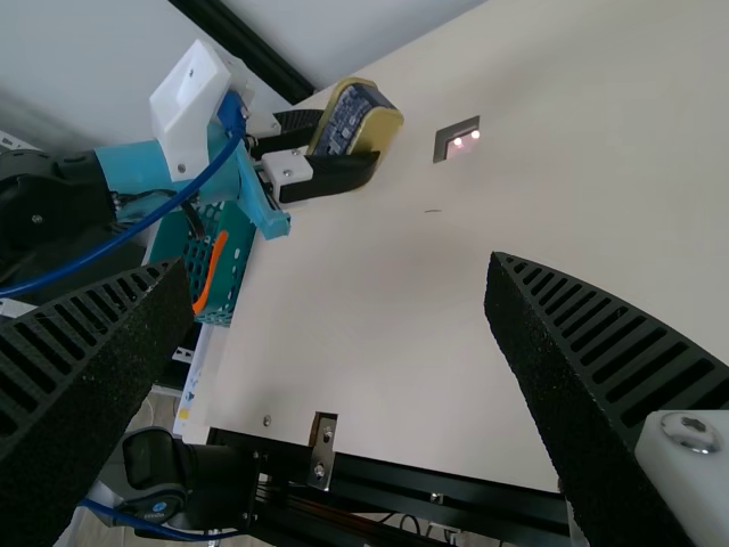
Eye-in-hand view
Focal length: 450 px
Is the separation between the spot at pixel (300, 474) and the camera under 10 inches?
No
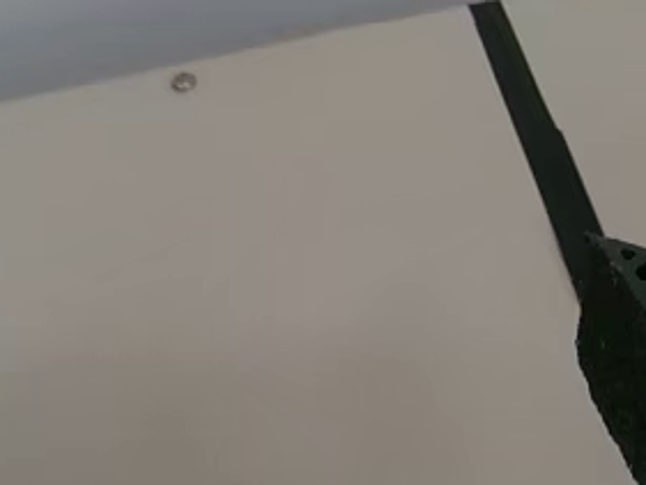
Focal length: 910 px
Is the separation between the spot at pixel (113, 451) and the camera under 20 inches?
Yes
